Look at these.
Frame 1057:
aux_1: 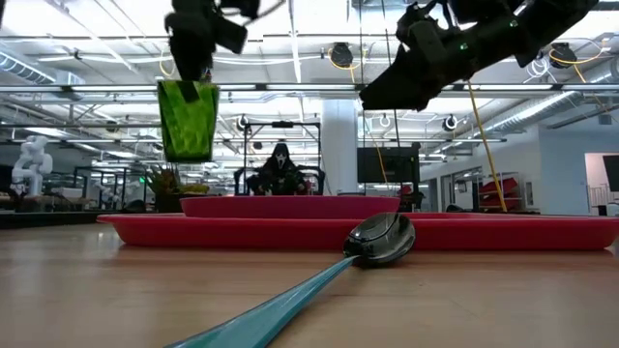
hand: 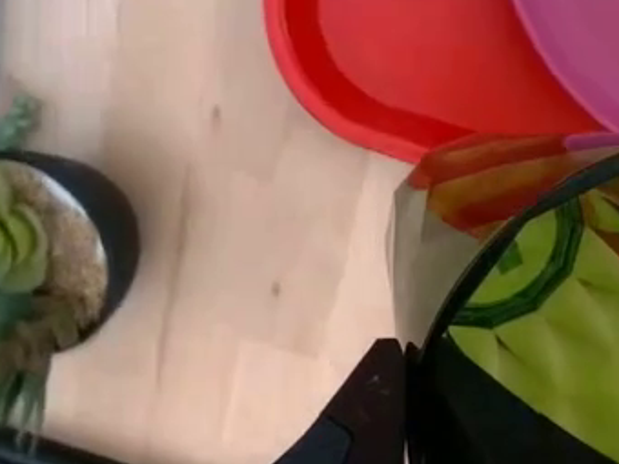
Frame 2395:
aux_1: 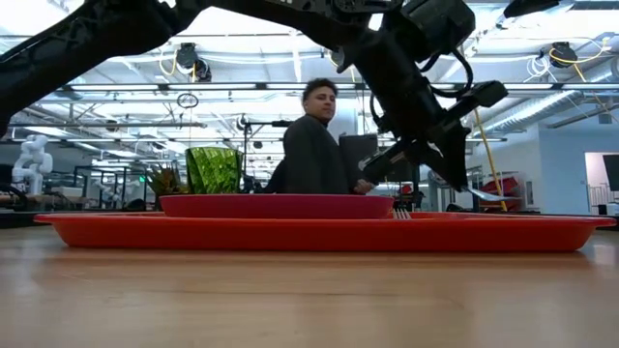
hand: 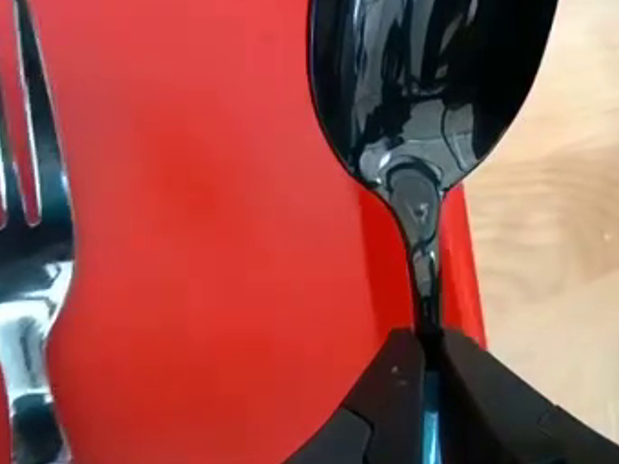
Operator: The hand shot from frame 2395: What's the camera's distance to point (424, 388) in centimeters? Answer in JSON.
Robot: {"estimate_cm": 8.2}
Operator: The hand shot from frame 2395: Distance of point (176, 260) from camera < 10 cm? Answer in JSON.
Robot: {"estimate": false}
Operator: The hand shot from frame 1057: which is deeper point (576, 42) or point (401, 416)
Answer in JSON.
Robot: {"estimate": "point (576, 42)"}
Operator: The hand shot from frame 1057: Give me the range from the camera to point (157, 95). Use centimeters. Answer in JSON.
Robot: {"estimate_cm": 29.9}
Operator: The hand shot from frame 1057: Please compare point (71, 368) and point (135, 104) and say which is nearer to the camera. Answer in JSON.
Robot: {"estimate": "point (135, 104)"}
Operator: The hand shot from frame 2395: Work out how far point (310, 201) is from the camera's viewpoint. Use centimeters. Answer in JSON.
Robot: {"estimate_cm": 15.4}
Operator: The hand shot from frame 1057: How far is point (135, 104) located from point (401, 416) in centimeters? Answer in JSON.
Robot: {"estimate_cm": 26.5}
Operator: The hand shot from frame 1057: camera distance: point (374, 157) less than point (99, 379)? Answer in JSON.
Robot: {"estimate": true}
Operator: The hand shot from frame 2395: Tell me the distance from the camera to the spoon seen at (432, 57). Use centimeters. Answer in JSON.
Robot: {"estimate_cm": 9.3}
